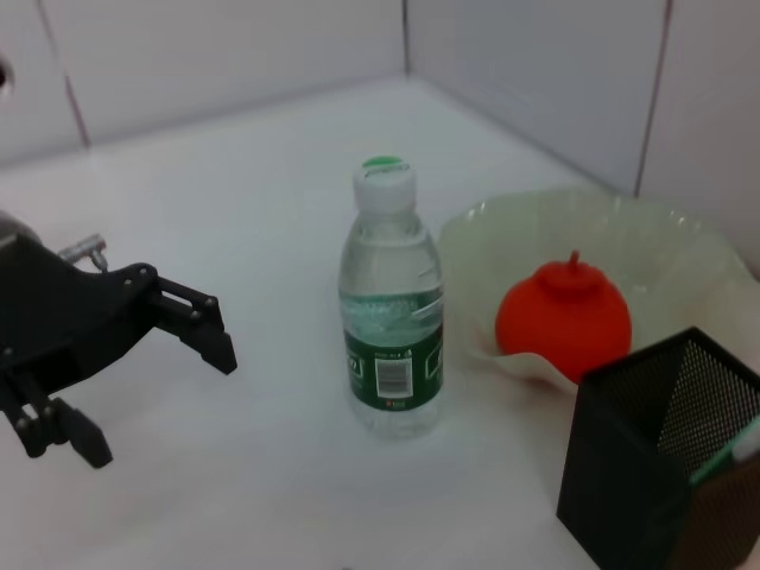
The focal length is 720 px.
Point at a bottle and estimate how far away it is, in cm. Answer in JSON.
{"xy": [392, 299], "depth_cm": 38.3}
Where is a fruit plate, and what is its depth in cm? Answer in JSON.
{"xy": [682, 278], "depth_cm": 51.8}
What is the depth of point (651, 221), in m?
0.55
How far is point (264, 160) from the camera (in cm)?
75.7
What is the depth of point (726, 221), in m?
0.56
